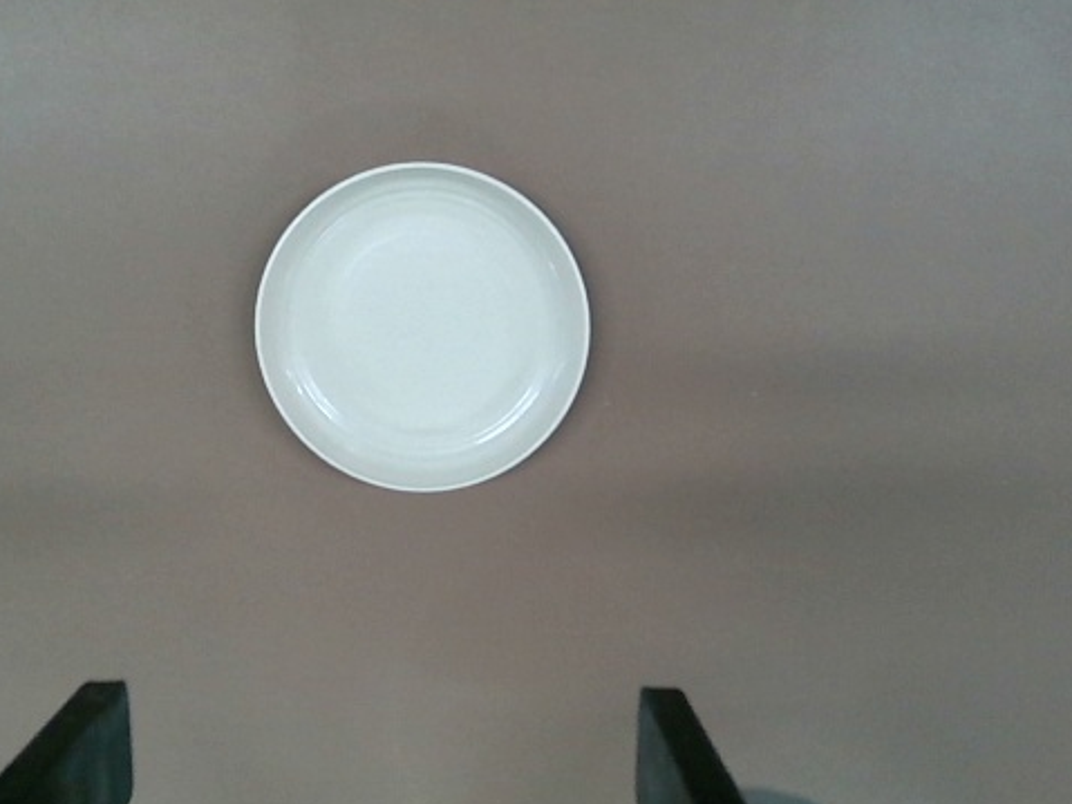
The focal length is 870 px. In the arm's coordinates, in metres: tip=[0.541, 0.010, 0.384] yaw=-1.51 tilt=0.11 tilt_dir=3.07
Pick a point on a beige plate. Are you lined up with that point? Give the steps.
Beige plate: at (424, 328)
Spot straight below the gripper: (433, 350)
Error right in the picture ≈ -0.005 m
Error up in the picture ≈ 0.014 m
Picture right, in the arm's axes = (cos(yaw), sin(yaw)) = (cos(-1.51), sin(-1.51)) = (0.061, -0.998)
Picture up, in the arm's axes = (-sin(yaw), cos(yaw)) = (0.998, 0.061)
Move = error right × picture right + error up × picture up = -0.005 × (0.061, -0.998) + 0.014 × (0.998, 0.061) = (0.014, 0.006) m
Target = tip + move = (0.541, 0.010) + (0.014, 0.006) = (0.555, 0.016) m
Distance to move = √(0.014² + 0.006²) = 0.015 m
Lined up (within 0.02 m)? 0.015 < 0.02, so yes
